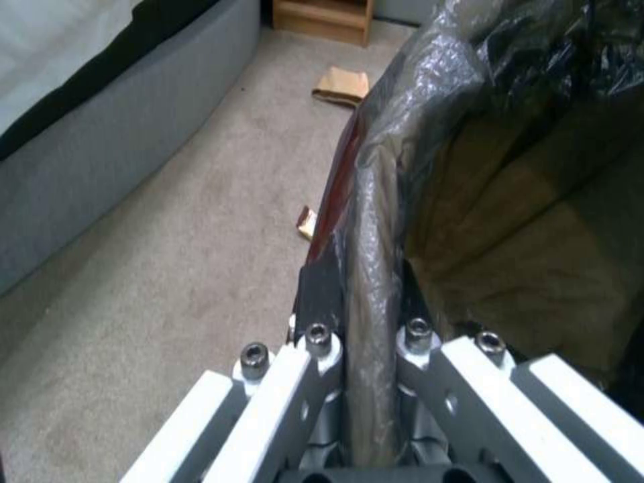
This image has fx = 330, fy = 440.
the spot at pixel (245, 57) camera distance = 43.5 inches
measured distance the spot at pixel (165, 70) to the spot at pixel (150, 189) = 7.8 inches
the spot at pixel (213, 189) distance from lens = 29.6 inches
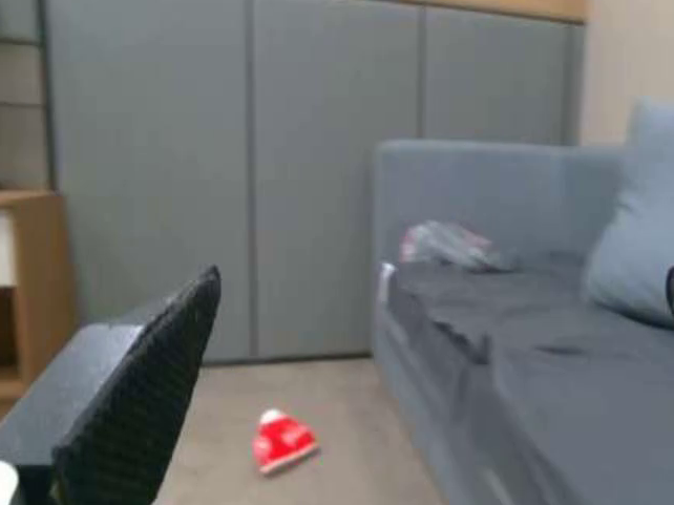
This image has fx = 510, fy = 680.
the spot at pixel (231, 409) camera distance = 55.2 inches
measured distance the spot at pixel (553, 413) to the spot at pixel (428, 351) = 15.2 inches
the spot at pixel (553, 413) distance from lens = 22.5 inches
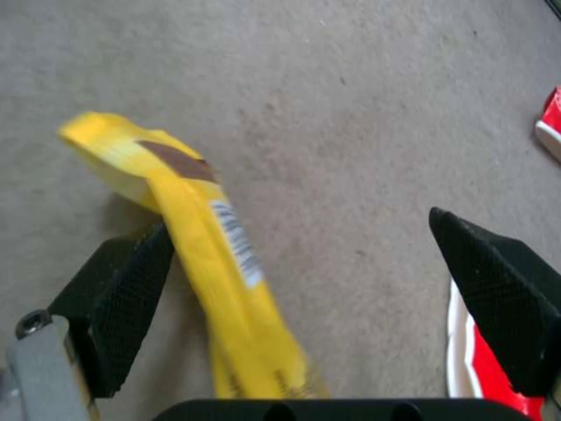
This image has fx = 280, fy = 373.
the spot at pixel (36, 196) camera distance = 5.1 inches
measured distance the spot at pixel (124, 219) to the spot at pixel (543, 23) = 27.3 inches
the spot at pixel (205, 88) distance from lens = 7.3 inches
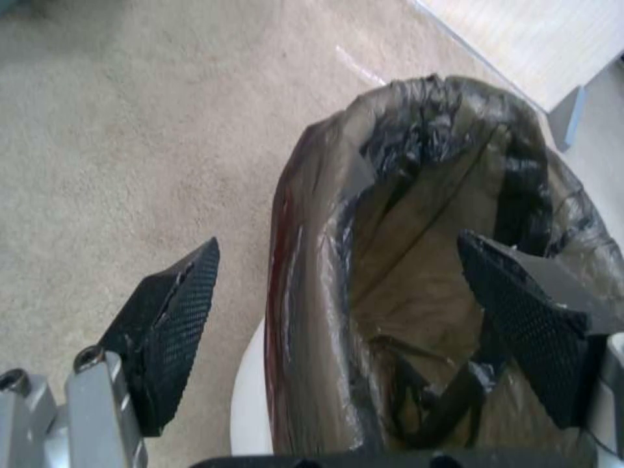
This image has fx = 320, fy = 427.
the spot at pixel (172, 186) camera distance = 14.8 inches
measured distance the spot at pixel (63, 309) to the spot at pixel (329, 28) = 23.4 inches
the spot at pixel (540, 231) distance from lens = 9.2 inches
